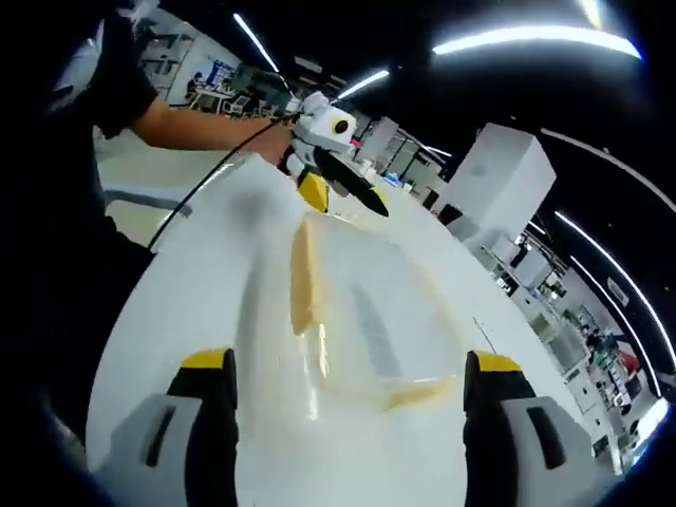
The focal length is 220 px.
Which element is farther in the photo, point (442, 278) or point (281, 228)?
point (442, 278)

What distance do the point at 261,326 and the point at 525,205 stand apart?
3.225m

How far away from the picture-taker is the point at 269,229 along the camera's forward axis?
0.382 m

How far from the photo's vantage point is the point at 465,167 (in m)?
2.696

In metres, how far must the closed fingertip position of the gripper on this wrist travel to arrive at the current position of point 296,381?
0.071

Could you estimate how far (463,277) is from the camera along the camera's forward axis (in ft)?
2.655

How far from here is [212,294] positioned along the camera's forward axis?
0.608 ft

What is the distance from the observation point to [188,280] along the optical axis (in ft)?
0.592

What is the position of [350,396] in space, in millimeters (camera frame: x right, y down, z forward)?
(0, 115, 160)

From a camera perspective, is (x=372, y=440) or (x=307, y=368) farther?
(x=307, y=368)

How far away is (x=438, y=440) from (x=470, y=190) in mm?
3079

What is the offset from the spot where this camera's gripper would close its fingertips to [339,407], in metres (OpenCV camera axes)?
(-0.019, 0.061, 0.019)

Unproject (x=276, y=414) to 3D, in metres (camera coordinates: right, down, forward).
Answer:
(-0.050, 0.106, 0.118)

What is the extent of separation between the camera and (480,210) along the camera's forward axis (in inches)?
94.88

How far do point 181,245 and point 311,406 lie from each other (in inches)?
9.04

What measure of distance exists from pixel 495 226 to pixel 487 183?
569 millimetres

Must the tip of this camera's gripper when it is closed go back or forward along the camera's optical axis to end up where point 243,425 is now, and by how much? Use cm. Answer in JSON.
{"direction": "back", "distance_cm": 2.9}

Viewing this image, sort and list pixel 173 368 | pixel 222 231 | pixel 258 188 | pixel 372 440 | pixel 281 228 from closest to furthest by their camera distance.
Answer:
pixel 173 368, pixel 372 440, pixel 222 231, pixel 281 228, pixel 258 188

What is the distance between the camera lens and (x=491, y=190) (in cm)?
229.7

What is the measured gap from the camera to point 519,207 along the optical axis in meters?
2.237

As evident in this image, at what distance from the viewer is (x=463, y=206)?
2651 mm

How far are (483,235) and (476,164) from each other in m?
1.015

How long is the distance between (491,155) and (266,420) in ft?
10.881

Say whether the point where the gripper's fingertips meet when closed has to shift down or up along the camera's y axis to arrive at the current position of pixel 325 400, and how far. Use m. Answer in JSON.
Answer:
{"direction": "down", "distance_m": 0.055}

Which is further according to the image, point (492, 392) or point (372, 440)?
point (372, 440)

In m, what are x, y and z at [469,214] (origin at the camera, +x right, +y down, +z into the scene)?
(1.534, -0.555, 2.544)

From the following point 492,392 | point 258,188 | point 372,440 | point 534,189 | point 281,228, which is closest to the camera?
point 492,392
